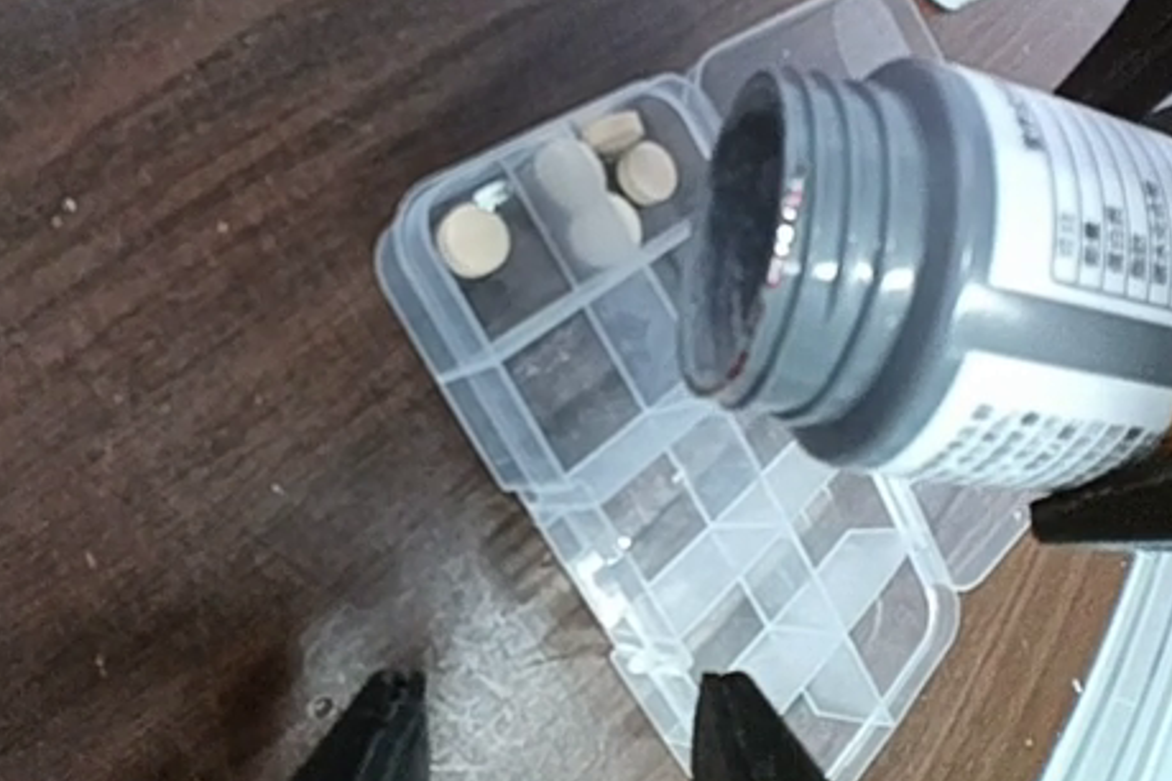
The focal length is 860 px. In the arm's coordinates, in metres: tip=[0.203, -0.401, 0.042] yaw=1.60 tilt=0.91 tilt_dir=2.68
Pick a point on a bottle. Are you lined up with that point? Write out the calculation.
Bottle: at (971, 279)
Where the gripper would land if lowered vertically: (453, 682)
Offset right in the image ≈ 0.017 m
Offset up in the image ≈ 0.044 m
Image right, in the arm's axes = (cos(yaw), sin(yaw)) = (cos(1.60), sin(1.60)) = (-0.029, 1.000)
Image up, in the arm's axes = (-sin(yaw), cos(yaw)) = (-1.000, -0.029)
Move = offset right × image right + offset up × image up = 0.017 × (-0.029, 1.000) + 0.044 × (-1.000, -0.029) = (-0.044, 0.016) m
Target = tip + move = (0.203, -0.401) + (-0.044, 0.016) = (0.159, -0.385) m
Length of the move = √((-0.044)² + 0.016²) = 0.047 m
Lined up (within 0.02 m)? 0.047 ≥ 0.02, so no
